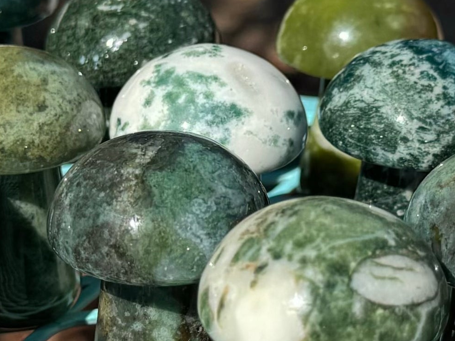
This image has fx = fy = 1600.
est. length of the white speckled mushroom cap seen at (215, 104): 3.5 cm
